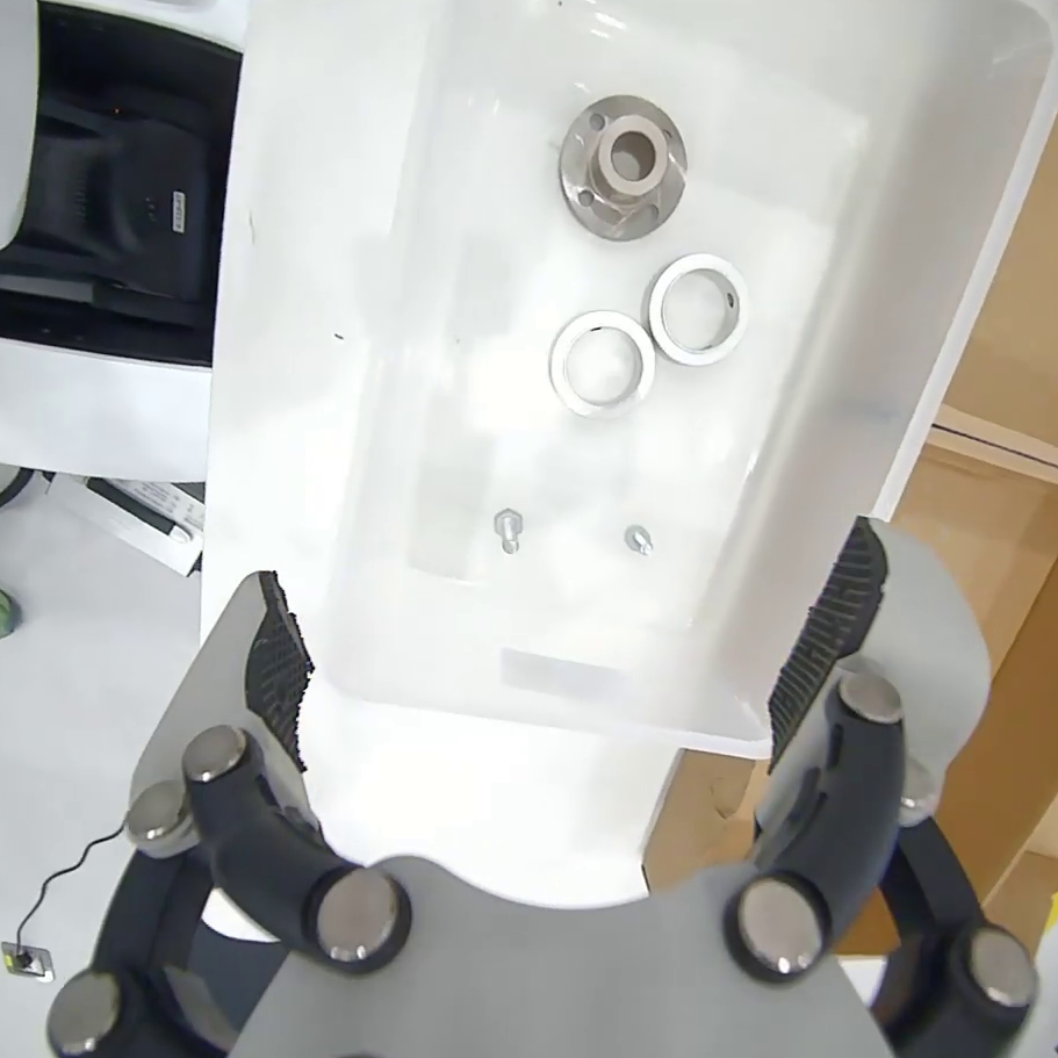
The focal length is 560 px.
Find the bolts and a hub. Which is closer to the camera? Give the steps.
Bolts: at (505, 525), depth: about 29.1 cm
Hub: at (621, 166), depth: about 23.3 cm
Depths: 23.3 < 29.1
Answer: hub
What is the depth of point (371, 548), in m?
0.290
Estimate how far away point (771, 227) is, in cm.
25.9
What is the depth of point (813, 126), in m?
0.246
